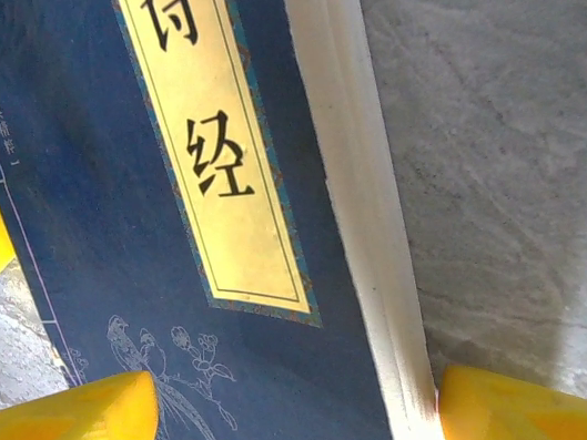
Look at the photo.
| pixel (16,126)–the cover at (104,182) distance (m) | 0.040 |
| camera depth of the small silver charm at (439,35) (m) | No small silver charm in this image. |
